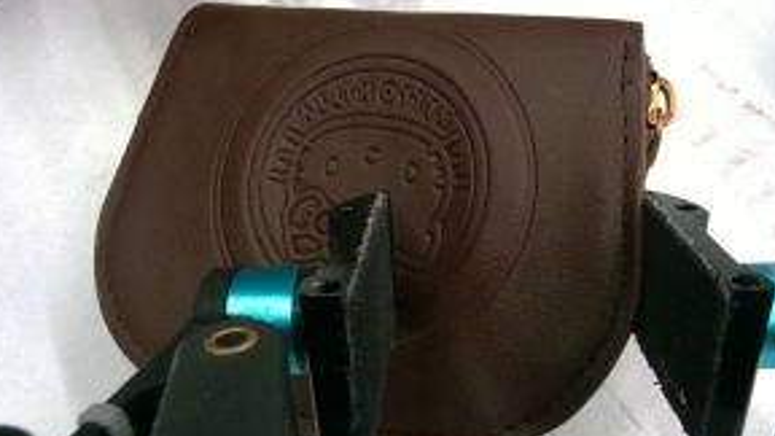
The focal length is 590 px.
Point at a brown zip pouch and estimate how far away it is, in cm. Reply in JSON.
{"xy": [466, 111], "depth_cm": 10.2}
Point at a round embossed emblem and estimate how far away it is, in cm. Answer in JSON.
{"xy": [383, 114], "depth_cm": 10.3}
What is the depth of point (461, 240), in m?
0.099
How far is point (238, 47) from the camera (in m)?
0.112
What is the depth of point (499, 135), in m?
0.101
